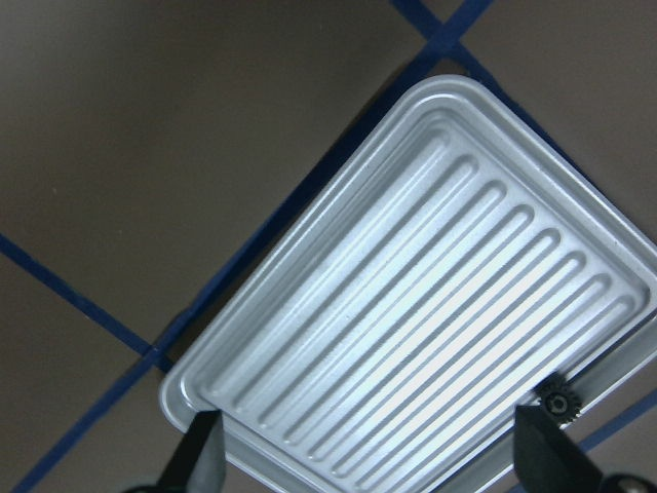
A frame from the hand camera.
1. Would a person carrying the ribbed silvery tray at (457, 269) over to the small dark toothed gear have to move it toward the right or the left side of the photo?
right
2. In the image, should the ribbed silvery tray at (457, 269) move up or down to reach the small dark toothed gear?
down
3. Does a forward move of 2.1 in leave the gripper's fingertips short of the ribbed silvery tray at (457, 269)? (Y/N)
Y
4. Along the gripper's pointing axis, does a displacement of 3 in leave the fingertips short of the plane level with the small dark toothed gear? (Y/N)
Y
